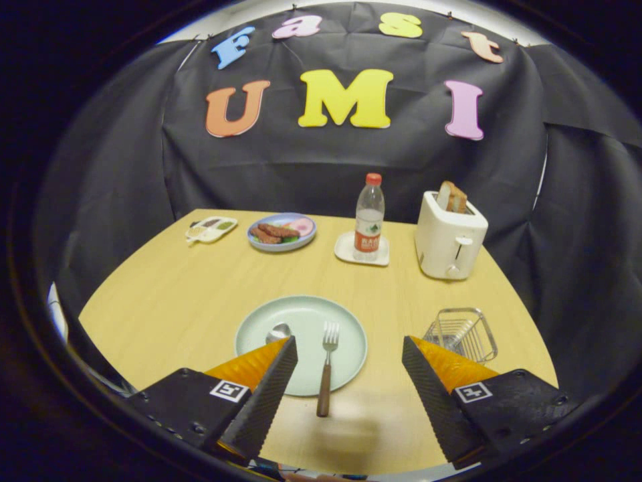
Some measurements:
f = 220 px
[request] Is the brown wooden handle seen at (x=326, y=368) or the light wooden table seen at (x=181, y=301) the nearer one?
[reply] the brown wooden handle
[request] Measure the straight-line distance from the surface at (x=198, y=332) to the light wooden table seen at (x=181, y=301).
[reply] about 115 millimeters
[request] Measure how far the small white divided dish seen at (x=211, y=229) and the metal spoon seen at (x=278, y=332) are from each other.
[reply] about 488 millimeters
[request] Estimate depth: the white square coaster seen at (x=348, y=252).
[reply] about 524 millimeters
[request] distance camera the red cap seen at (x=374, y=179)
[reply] about 385 millimeters
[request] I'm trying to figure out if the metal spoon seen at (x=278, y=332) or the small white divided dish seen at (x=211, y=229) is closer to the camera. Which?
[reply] the metal spoon
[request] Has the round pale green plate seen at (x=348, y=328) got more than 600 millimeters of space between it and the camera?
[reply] no
